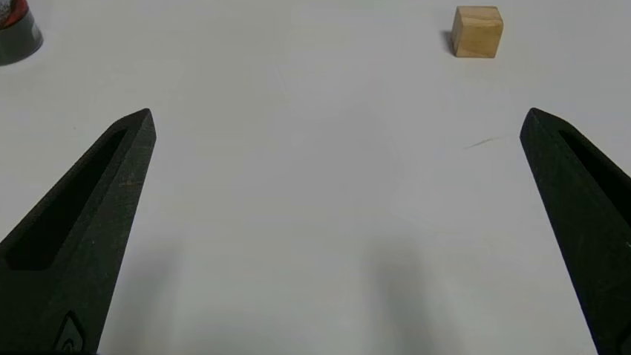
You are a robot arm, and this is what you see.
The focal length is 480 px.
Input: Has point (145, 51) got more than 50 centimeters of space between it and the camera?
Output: nope
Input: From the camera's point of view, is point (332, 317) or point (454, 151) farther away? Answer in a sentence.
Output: I think point (454, 151).
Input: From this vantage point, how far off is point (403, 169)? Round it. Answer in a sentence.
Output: I'd say 27 centimeters.
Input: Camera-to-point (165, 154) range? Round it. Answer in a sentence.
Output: It's about 27 centimeters away.
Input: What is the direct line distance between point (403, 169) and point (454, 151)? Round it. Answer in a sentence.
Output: I'd say 3 centimeters.
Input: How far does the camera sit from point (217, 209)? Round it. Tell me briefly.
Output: 25 centimeters from the camera.
